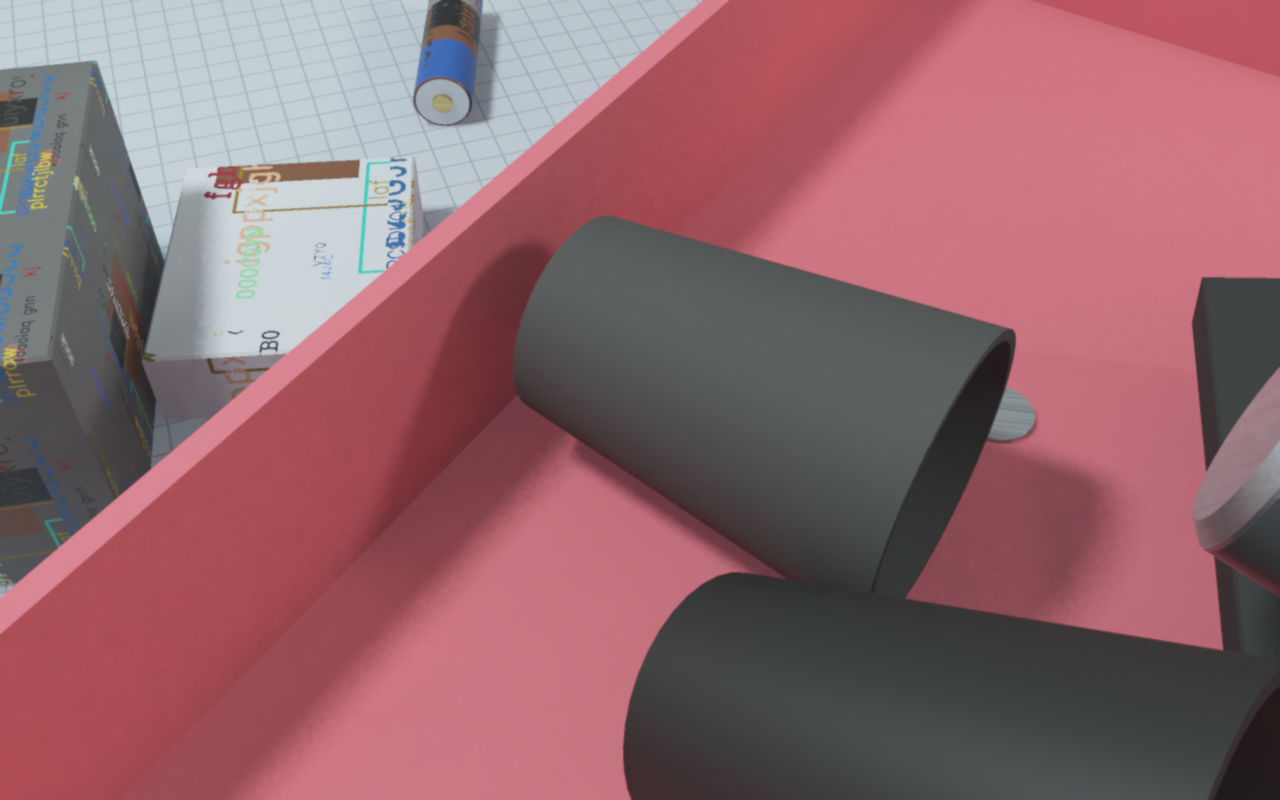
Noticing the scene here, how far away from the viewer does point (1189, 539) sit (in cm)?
35.5

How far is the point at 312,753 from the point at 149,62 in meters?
0.31

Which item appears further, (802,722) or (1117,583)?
(1117,583)

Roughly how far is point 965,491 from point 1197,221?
5.94 inches

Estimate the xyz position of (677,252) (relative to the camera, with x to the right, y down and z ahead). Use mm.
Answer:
(9, -36, 327)

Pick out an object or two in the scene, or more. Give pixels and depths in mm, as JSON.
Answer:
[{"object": "battery", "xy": [448, 61], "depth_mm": 475}]

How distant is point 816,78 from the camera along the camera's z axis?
491 mm

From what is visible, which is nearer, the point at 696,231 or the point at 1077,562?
the point at 1077,562

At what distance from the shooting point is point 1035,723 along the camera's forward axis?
21.5cm

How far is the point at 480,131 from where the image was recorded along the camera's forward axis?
482mm

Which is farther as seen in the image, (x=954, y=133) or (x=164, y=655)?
(x=954, y=133)

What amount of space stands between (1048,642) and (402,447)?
0.18 metres

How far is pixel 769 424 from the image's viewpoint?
296 millimetres

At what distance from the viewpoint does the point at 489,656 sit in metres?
0.33

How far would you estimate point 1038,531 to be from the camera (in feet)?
1.17

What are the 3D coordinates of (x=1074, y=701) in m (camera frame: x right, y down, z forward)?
(0.070, 0.049, 0.215)

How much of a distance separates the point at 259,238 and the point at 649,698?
21.0 centimetres

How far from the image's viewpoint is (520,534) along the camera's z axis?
355 mm
